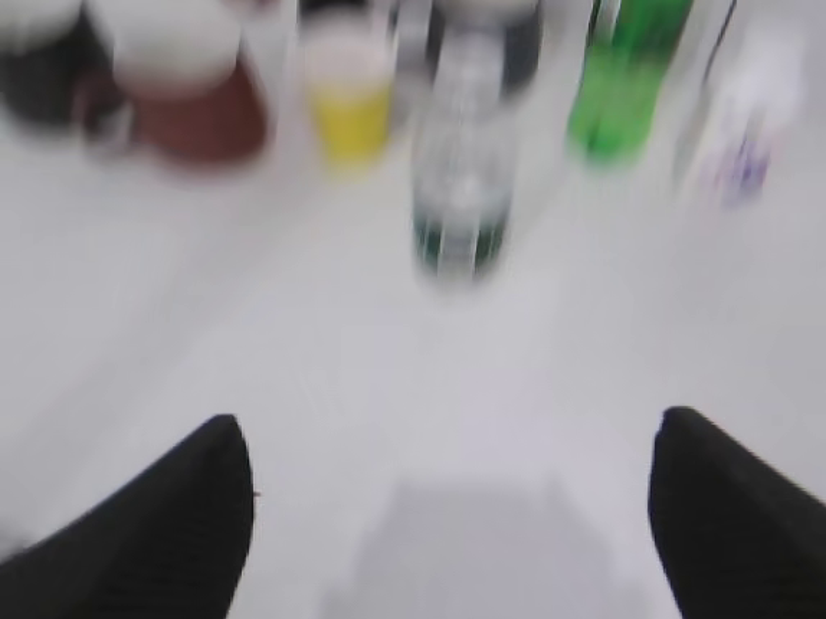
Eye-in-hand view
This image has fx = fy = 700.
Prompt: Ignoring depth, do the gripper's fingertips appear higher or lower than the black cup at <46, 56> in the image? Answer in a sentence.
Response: In the image, the gripper's fingertips appear lower than the black cup at <46, 56>.

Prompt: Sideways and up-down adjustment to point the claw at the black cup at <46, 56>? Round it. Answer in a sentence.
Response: Pointing the fingers straight at the black cup at <46, 56> calls for a shift of 24 cm to the left and 4 cm up.

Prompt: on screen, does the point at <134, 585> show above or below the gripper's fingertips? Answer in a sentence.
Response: In the 2D image, the point at <134, 585> is below the gripper's fingertips.

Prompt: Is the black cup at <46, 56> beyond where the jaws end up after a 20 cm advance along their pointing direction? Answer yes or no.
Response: yes

